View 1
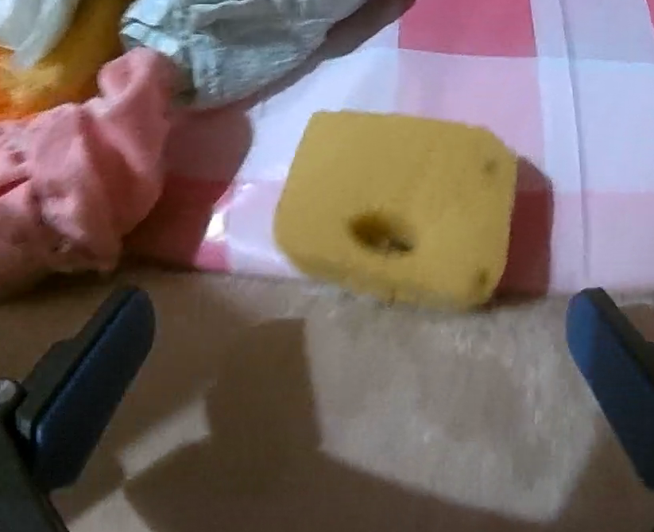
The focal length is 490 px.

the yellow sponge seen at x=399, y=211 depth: 13.4 cm
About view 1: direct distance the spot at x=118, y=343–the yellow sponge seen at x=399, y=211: 8.1 cm
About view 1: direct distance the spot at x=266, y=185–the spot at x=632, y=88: 14.7 cm
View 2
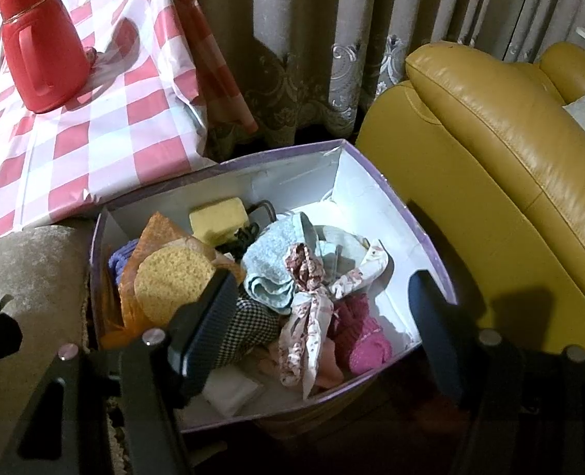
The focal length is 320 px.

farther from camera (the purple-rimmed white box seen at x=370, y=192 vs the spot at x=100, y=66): the spot at x=100, y=66
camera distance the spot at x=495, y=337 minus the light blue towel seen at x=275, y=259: -25.6 cm
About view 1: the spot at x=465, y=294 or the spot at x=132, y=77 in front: the spot at x=465, y=294
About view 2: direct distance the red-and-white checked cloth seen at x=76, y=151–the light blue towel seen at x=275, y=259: 27.7 cm
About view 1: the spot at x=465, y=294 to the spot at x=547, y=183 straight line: 5.8 cm
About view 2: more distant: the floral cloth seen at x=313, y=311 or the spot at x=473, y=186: the spot at x=473, y=186
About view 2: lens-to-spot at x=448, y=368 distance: 7.4 cm
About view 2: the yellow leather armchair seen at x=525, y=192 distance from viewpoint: 33.1 cm
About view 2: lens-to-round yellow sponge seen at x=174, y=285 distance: 27.4 cm
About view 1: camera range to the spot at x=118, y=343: 9.6 cm
